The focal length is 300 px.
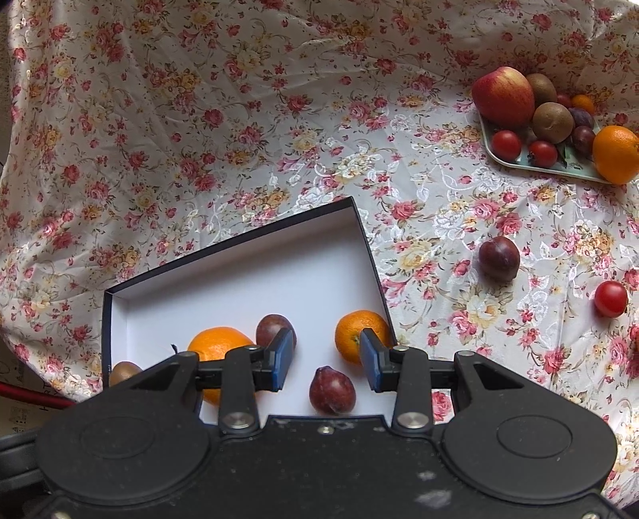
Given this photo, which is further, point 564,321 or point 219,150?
point 219,150

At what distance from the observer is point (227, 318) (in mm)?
278

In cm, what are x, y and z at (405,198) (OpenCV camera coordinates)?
(7.7, -6.4, 28.6)

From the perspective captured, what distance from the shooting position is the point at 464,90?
32.1 cm

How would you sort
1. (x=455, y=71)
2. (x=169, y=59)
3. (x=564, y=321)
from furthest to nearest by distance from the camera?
1. (x=455, y=71)
2. (x=169, y=59)
3. (x=564, y=321)

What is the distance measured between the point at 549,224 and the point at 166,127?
45.4cm

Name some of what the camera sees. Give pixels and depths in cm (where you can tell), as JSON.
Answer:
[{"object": "pale green tray", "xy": [515, 162], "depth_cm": 26.5}, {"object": "black-rimmed white box", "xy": [255, 275], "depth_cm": 28.8}, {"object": "small mandarin", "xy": [356, 335]}, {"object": "loose plum", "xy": [499, 259], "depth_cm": 20.9}, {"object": "dark plum", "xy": [274, 325]}, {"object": "apple", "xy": [503, 96], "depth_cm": 23.8}]

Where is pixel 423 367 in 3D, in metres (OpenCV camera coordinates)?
(0.028, 0.031, 0.080)

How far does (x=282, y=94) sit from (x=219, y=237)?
19.4 centimetres

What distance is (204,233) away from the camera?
0.340m

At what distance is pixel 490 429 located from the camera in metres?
0.049

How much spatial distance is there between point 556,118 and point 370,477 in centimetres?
33.9

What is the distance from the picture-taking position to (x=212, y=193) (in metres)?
0.368

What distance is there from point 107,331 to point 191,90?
1.027ft

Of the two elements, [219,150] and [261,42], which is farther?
[219,150]

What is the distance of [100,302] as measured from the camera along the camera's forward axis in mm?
329

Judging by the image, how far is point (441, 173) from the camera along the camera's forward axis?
28.8 centimetres

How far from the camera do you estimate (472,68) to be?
292 mm
